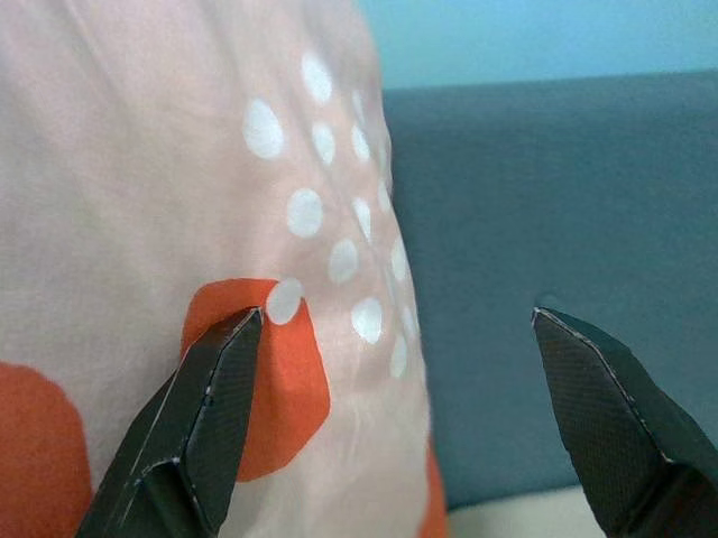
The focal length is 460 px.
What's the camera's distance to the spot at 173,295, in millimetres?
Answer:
96 mm
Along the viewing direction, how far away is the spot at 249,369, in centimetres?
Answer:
9.9 cm
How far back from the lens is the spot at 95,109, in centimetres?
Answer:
8.5 cm
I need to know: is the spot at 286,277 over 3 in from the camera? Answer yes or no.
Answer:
yes
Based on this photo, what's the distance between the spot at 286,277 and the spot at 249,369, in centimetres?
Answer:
3.0 cm
